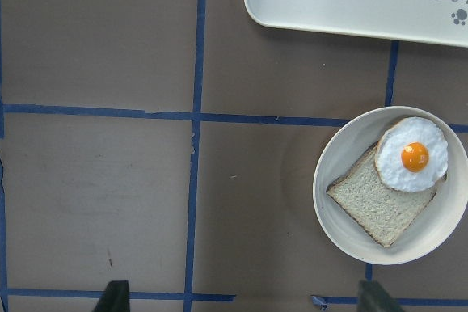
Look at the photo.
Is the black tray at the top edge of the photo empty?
The tray at the top edge is white, not black, and the part in view holds nothing.
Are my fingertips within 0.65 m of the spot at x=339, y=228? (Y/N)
Y
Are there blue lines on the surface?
Yes, blue lines run across the surface in a grid.
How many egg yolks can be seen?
Just one.
